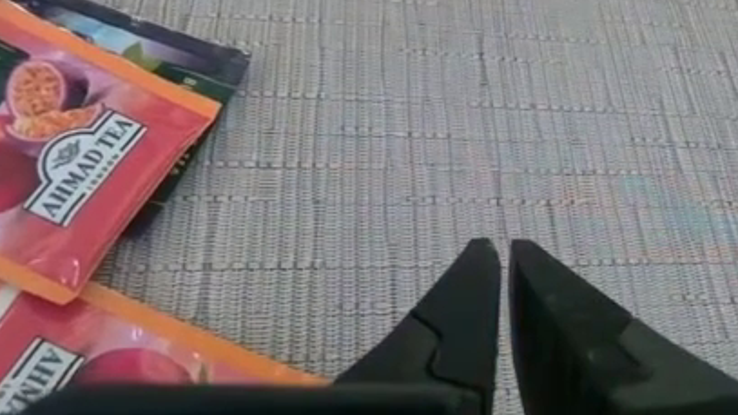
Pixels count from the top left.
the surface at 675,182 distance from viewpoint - 17.7 centimeters.
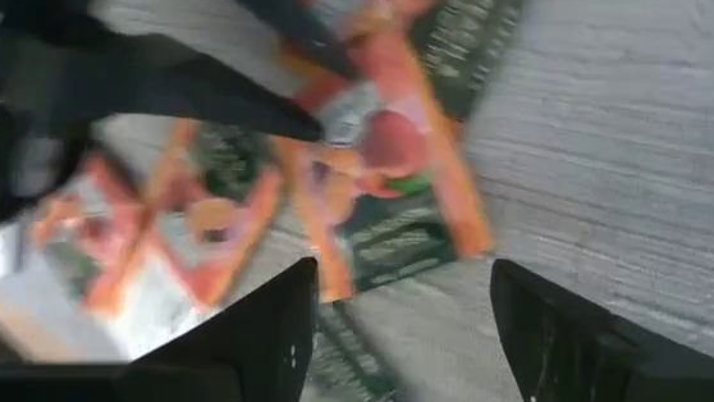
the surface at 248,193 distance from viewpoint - 16.3 centimeters.
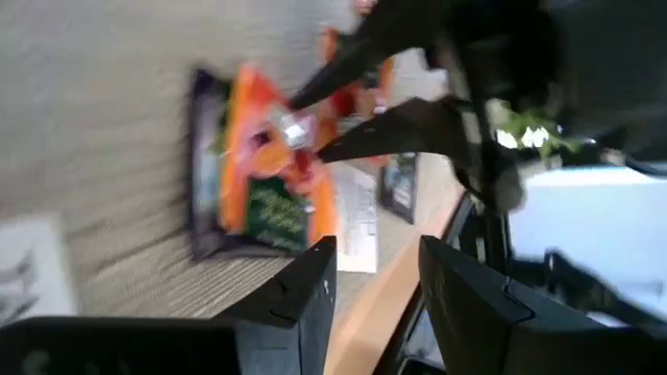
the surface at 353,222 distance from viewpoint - 21.6 centimeters.
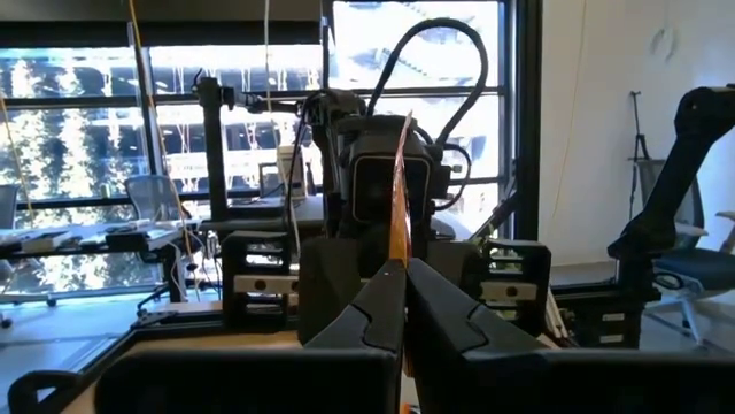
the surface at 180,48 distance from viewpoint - 290.7 centimeters.
